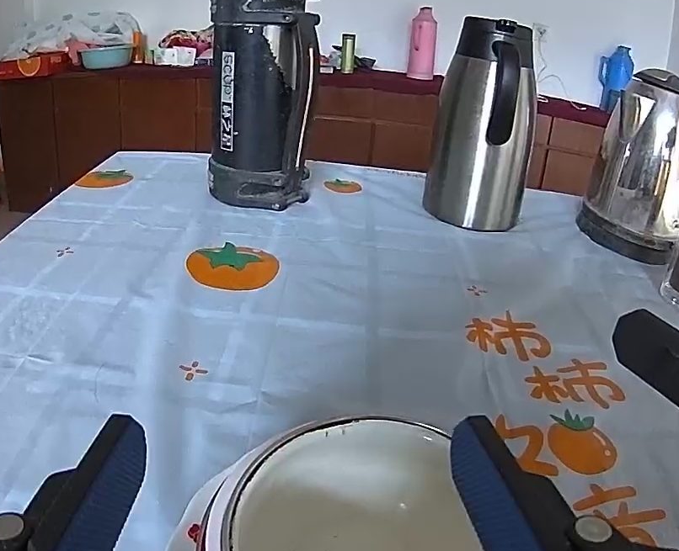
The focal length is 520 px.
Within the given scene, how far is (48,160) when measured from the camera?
7.778ft

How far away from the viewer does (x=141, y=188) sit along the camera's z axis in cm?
65.6

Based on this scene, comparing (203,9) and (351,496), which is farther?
(203,9)

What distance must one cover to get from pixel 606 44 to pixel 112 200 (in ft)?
8.79

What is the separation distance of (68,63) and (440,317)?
8.454ft

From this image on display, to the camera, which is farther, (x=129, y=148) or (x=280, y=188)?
(x=129, y=148)

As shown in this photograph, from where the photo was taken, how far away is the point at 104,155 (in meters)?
2.35

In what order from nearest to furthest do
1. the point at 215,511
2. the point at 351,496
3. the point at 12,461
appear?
the point at 215,511 → the point at 351,496 → the point at 12,461

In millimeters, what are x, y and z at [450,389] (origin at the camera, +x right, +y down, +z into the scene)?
(80, 82, 361)

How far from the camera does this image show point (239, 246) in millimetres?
533

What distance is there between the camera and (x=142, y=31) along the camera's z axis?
96.76 inches

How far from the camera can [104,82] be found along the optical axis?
7.114ft

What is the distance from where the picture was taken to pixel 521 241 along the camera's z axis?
61.5 cm

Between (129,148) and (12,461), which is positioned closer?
(12,461)

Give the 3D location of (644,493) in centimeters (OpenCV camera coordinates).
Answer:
(20.4, 14.1, 27.8)

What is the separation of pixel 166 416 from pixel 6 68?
2.65 m

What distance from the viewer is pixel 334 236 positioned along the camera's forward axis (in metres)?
0.57

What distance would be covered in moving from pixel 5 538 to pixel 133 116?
250.5 centimetres

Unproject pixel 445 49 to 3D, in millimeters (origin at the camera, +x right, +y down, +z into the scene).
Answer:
(552, -1144, 2418)

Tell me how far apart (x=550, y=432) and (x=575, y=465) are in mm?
32

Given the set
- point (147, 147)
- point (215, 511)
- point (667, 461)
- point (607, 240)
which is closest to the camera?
point (215, 511)

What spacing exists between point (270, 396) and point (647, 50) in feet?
9.62

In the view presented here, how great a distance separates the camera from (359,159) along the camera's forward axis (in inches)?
91.27
